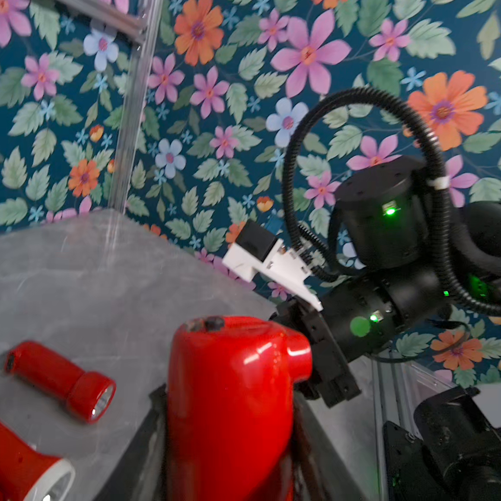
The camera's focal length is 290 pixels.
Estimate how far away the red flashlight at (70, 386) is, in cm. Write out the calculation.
Actual size ≈ 12.7 cm
Edges: (8, 355), (108, 405)
Size in the image = √((108 - 8)² + (405 - 355)²) = 112 px
Depth = focal length · actual size / size in the image = 290 · 12.7 / 112 = 32.9 cm
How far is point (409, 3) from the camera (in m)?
0.487
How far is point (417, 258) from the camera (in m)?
0.222
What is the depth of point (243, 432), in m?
0.069
